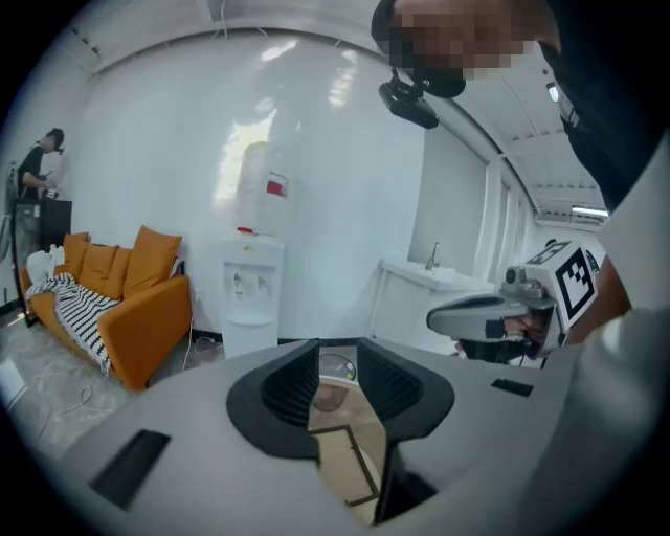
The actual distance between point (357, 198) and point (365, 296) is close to 77.6 cm.
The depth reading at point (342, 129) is 94.1 cm.
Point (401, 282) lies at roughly 105.9 cm from the camera.
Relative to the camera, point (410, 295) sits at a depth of 95.7 cm.
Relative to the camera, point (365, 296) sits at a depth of 127.8 cm.
